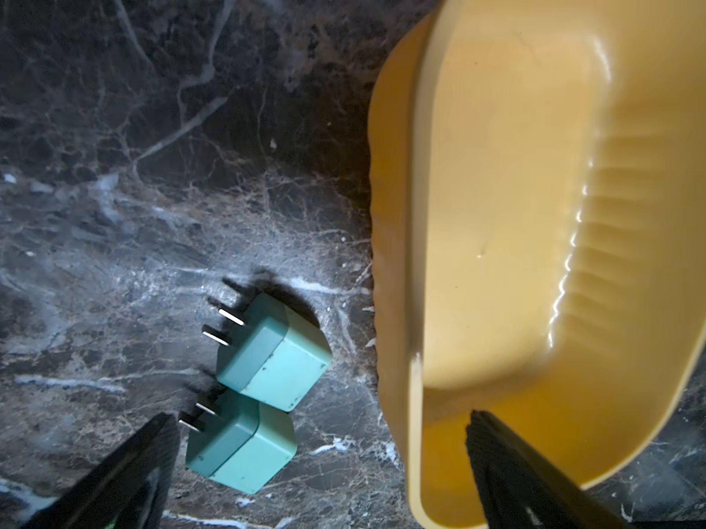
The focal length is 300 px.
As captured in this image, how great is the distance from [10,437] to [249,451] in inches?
4.78

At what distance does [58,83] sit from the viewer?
97 millimetres

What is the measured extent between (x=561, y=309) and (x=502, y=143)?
12.2 cm

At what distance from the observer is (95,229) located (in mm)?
117

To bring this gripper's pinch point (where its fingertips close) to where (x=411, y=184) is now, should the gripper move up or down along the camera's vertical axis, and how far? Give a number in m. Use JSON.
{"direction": "up", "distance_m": 0.071}

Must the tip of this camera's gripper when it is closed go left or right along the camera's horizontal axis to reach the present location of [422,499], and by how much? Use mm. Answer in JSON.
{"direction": "right", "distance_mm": 43}

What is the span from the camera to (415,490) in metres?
0.137

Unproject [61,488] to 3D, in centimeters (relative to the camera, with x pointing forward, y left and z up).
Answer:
(15.1, 16.5, -11.9)

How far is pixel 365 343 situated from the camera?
0.188 m

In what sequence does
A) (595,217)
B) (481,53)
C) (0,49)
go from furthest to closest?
(595,217) > (481,53) > (0,49)

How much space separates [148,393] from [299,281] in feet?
0.328

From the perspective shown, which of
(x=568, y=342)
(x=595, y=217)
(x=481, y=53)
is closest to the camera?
(x=481, y=53)

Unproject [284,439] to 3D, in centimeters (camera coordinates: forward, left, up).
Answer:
(16.1, 3.8, -8.9)

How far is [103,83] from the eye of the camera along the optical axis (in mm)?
102

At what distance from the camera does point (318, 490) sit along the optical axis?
0.722 ft

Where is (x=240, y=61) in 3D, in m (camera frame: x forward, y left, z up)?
(0.116, 0.046, 0.078)

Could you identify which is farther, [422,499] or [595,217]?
[595,217]

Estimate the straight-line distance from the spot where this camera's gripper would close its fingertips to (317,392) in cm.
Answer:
9.7

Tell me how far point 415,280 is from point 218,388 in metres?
0.132

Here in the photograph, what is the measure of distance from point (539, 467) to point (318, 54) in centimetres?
15.0

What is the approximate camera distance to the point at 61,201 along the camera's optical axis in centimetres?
10.9

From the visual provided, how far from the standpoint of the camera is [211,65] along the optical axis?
113 millimetres

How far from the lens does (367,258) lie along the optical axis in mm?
167

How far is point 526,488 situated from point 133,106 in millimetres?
170

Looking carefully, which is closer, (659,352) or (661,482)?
(659,352)

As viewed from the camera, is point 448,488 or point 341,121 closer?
point 341,121

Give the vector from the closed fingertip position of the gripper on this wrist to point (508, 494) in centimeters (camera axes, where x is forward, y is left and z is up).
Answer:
(-0.9, -5.2, -0.9)
